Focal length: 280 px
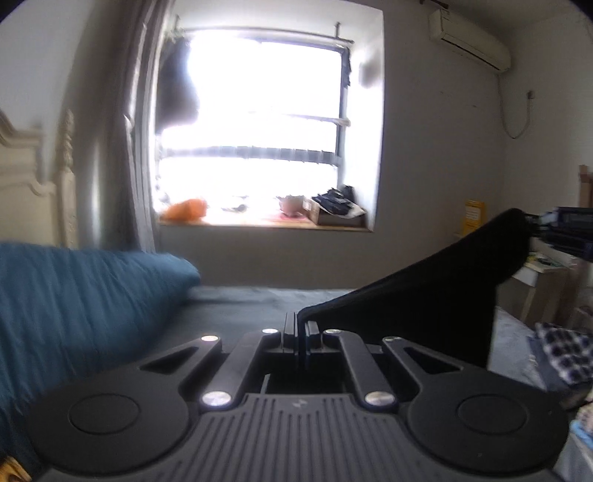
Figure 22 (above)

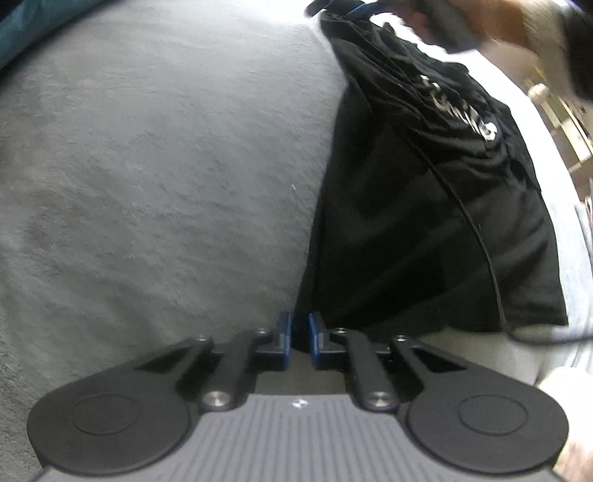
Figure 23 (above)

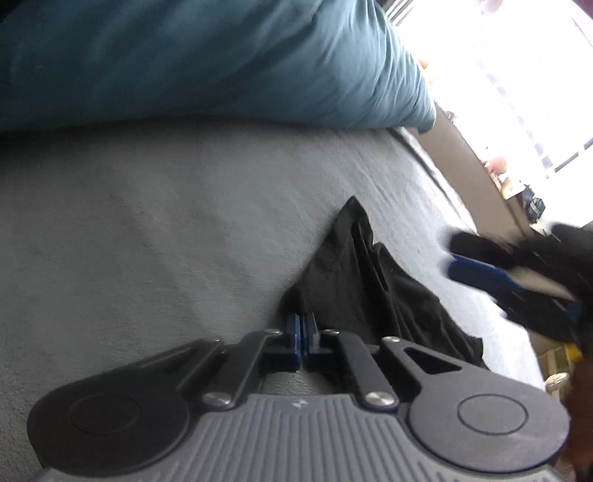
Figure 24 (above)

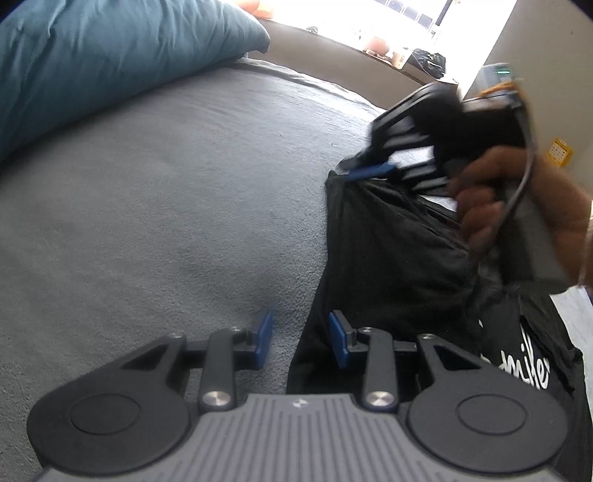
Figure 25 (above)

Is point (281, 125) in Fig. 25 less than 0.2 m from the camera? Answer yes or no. No
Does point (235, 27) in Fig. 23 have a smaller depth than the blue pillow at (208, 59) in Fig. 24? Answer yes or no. No
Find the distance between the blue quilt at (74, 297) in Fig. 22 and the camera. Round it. 0.5 m
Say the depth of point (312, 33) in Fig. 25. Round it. 1.0 m
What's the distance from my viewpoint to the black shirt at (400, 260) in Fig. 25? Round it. 0.2 m
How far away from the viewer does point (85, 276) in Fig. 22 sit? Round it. 0.6 m
